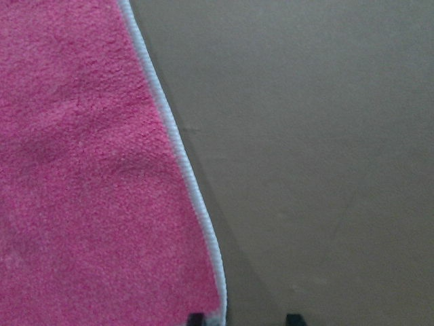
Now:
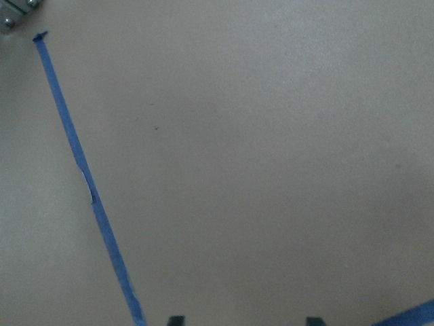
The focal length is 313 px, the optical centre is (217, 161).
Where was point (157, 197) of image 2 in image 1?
out of view
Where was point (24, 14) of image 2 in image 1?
out of view
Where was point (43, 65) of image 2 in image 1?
out of view
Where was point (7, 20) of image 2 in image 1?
out of view
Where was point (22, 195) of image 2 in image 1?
out of view
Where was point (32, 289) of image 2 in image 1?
out of view
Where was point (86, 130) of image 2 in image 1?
out of view
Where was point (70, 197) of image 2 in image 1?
out of view
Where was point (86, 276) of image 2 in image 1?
out of view
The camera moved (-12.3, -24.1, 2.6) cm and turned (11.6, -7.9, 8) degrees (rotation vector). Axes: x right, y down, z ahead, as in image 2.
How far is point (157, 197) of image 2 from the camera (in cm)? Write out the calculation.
In image 1: out of view, so can't triangulate
Depth by eye ≈ 24.3 cm
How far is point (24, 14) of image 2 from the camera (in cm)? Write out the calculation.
In image 1: out of view, so can't triangulate
Depth by eye ≈ 32.5 cm
